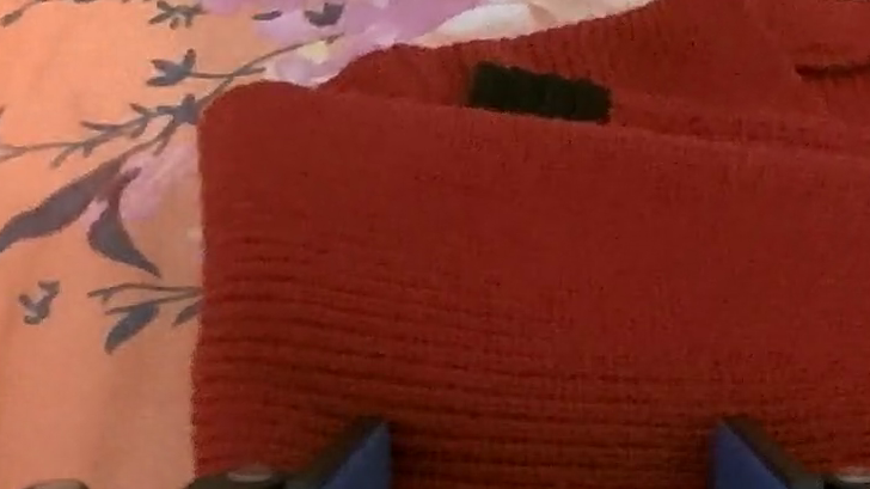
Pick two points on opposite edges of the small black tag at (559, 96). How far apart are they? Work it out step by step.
True size ~ 3.7 cm
Edges: (471, 83), (610, 104)
Size in pixels = sqrt((610 - 471)**2 + (104 - 83)**2) = 141 px
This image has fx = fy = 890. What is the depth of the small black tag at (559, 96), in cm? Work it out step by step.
Depth = focal length * true size / size in pixels = 890 * 3.7 / 141 = 23.4 cm
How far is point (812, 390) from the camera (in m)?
0.155
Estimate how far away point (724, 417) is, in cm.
14.3
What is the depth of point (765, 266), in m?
0.174
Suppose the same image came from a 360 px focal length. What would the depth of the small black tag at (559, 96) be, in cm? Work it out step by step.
Depth = focal length * true size / size in pixels = 360 * 3.7 / 141 = 9.4 cm
